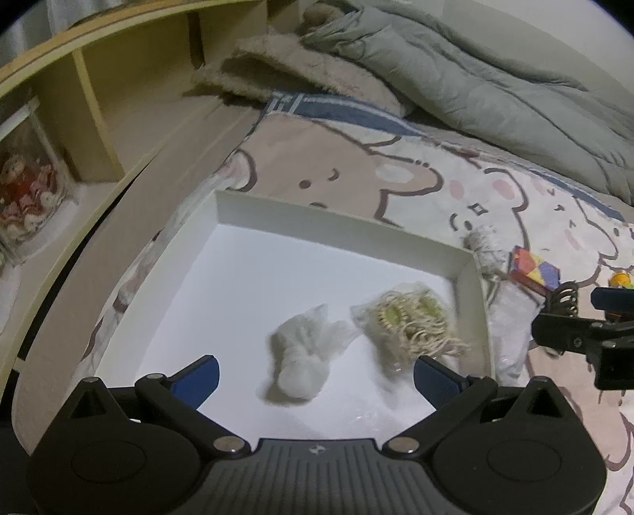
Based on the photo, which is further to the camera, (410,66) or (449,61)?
(449,61)

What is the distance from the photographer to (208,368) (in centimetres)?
12.6

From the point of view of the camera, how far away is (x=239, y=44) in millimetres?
474

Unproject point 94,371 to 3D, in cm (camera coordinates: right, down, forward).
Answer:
(-21.0, 7.7, 21.4)

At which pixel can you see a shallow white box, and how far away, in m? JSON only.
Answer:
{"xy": [348, 229], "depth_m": 0.330}

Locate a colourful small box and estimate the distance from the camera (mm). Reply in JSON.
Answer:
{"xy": [534, 272], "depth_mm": 339}

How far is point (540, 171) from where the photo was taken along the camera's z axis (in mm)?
533

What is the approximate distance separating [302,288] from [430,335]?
140mm

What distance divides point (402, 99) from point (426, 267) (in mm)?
511

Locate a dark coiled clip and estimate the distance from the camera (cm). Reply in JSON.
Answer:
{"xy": [562, 295], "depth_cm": 28.0}

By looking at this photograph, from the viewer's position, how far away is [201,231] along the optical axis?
1.048 feet

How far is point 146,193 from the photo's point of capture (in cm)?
40.6

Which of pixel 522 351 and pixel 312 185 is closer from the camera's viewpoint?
pixel 522 351

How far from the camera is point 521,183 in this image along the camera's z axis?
45.2cm

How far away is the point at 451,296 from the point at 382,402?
16.0 cm

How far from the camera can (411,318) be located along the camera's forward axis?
0.882ft

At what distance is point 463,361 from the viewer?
0.898 feet

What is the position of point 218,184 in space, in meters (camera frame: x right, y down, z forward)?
(-0.135, -0.147, 0.374)

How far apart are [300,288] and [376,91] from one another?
517 millimetres

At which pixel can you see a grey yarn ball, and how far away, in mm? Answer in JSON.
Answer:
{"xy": [486, 245], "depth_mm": 340}

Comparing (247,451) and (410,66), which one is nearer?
(247,451)
